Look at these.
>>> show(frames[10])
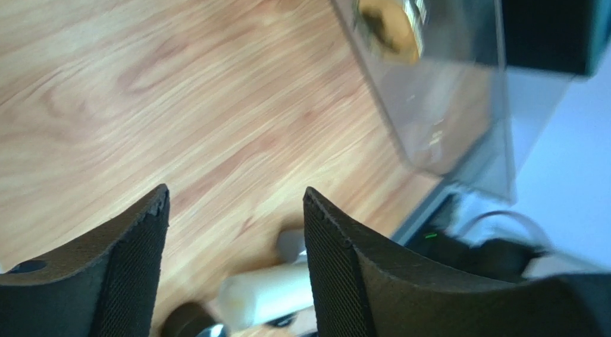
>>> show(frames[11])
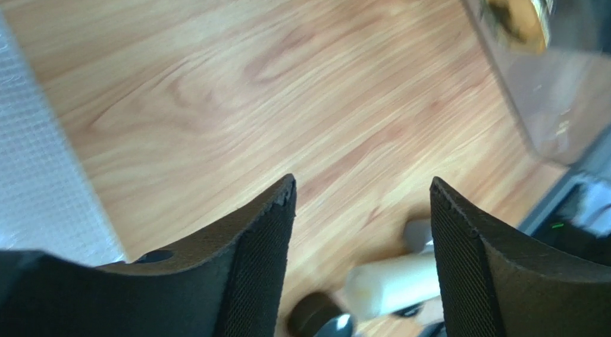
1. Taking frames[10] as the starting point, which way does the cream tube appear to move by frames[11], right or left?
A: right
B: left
A: right
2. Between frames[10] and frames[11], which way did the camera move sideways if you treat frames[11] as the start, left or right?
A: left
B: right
B: right
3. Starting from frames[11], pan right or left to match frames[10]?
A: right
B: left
A: right
